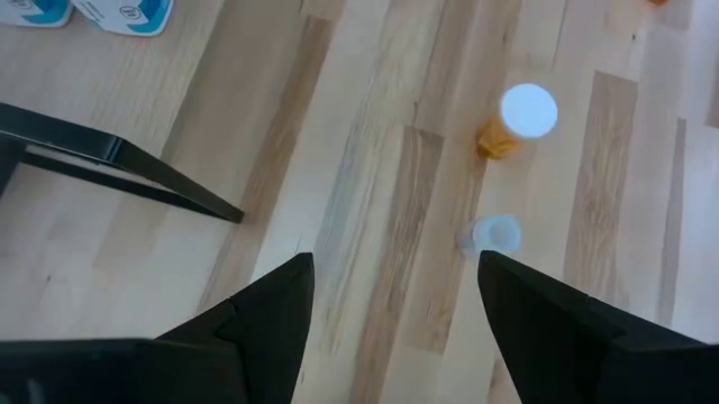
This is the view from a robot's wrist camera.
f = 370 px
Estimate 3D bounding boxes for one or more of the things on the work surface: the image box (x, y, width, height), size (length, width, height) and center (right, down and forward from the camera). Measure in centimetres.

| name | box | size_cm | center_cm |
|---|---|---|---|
| orange pill bottle | [476, 83, 82, 76] | [4.6, 4.3, 6.6] | [12.9, -6.3, 31.3] |

